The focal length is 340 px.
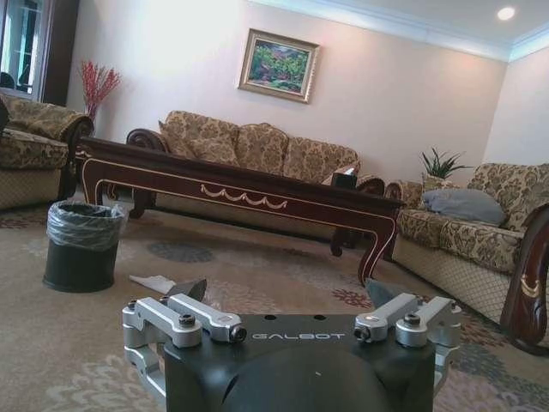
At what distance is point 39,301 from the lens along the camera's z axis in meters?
0.994

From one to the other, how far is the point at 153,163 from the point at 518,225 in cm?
226.5

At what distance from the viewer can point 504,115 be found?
12.195 ft

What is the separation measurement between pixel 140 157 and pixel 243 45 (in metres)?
2.495

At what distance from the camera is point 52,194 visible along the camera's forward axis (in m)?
2.190

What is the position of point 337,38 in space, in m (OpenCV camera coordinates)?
(0.742, -1.876, 3.686)

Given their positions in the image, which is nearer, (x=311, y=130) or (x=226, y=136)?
(x=226, y=136)

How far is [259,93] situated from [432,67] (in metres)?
1.988

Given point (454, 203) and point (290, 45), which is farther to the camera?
point (290, 45)

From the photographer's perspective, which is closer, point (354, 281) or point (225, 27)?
point (354, 281)

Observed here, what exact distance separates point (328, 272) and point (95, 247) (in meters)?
1.311

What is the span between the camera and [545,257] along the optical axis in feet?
4.395

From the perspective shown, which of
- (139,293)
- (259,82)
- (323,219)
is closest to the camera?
(139,293)

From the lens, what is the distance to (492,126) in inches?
152.14

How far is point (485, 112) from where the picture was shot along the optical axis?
12.672 feet

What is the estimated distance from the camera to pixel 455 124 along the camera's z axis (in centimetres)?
385.5

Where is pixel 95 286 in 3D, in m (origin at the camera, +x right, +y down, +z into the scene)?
(-0.596, 0.267, 1.140)

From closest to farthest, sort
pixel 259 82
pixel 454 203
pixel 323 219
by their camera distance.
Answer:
1. pixel 323 219
2. pixel 454 203
3. pixel 259 82

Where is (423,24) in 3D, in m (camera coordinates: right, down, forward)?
(1.708, -2.051, 3.715)

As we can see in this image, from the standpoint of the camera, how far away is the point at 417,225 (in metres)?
2.245

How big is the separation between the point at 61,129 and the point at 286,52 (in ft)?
8.050

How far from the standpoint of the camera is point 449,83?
3.807 metres

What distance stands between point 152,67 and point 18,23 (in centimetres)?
121.8
